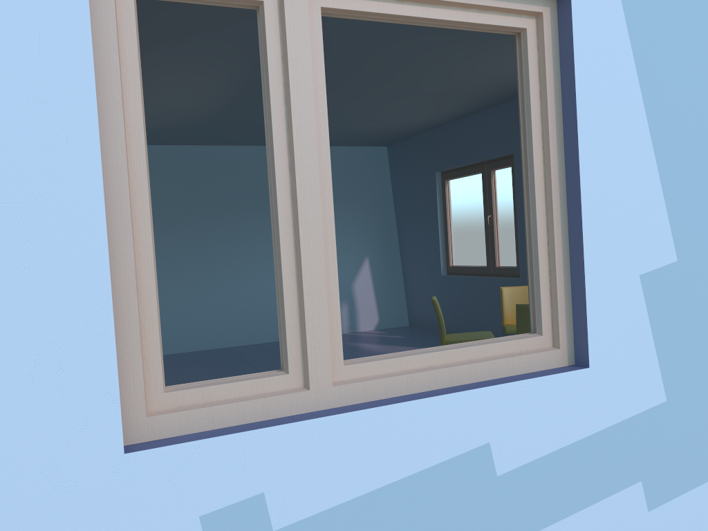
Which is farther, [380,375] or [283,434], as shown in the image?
[380,375]

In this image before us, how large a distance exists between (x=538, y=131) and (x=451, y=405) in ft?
3.19

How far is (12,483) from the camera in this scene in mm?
1375

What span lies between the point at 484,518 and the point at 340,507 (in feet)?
1.63

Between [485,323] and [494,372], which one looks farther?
[485,323]

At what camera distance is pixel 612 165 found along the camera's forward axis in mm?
2102

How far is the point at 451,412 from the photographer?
6.06 ft

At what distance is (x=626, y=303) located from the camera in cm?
213

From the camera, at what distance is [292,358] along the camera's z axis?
5.70 ft

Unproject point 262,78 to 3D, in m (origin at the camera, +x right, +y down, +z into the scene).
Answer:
(-0.26, -0.53, 1.74)

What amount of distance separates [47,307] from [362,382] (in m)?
0.86

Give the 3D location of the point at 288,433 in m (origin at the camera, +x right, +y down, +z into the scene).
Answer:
(-0.17, 0.45, 1.64)

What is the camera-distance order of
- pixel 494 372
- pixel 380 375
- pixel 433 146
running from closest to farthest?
pixel 380 375
pixel 494 372
pixel 433 146

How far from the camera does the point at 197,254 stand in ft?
24.2

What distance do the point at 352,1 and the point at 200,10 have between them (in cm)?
186

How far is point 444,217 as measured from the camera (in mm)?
7483

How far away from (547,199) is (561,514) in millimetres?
1048

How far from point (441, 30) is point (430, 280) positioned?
4253 millimetres

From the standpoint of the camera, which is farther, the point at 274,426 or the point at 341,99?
the point at 341,99

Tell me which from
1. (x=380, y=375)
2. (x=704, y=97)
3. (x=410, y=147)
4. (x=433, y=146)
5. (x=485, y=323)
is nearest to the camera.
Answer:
(x=380, y=375)

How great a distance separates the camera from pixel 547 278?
83.0 inches

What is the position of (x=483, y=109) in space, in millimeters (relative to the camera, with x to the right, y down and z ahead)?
(1371, -1648, 6483)

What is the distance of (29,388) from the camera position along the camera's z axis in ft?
4.56
